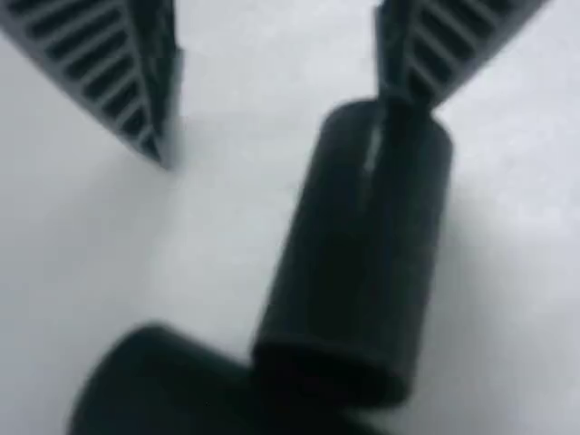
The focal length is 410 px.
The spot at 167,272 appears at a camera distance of 6.0 inches.
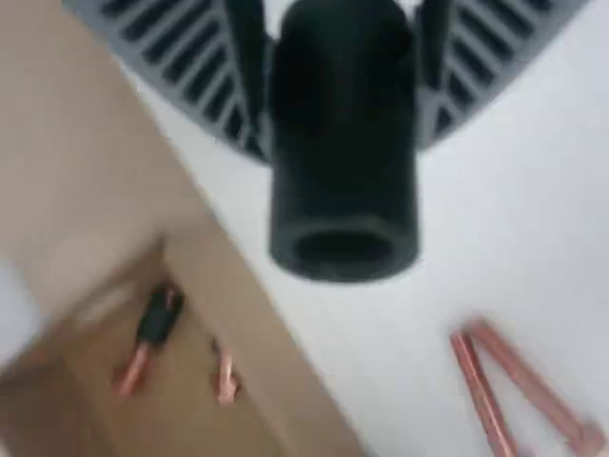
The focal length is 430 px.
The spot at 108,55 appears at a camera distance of 15.9 inches.
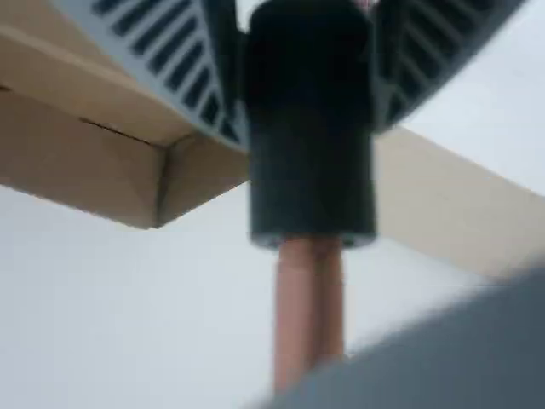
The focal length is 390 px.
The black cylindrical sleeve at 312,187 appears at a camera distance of 4.1 inches.
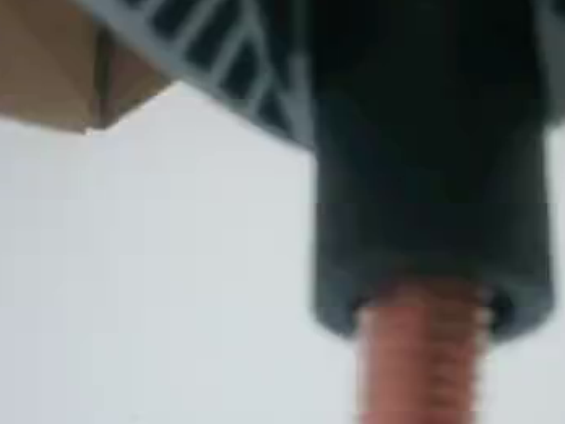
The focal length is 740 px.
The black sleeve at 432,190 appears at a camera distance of 3.1 inches.
